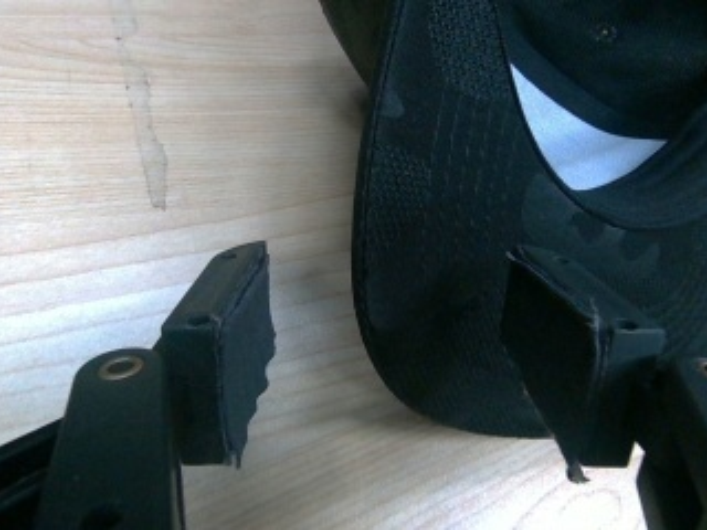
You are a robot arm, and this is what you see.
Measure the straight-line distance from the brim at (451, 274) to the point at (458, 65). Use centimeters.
4.7 cm

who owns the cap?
can't tell from the photo

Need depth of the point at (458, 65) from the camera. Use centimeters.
10.4 cm

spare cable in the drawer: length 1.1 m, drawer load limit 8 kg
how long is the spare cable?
1.1 m

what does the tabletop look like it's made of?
light wood or wood laminate

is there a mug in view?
no, no mug in view

